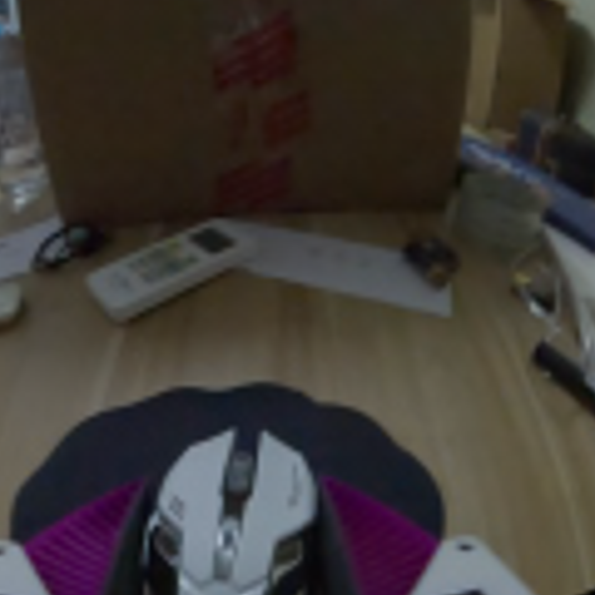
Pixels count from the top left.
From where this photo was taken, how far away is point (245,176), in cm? 39.0
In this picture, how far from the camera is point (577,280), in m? 0.347
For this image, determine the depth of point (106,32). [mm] 279
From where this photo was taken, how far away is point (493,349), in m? 0.293
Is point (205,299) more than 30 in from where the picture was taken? no
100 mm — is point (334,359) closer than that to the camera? no
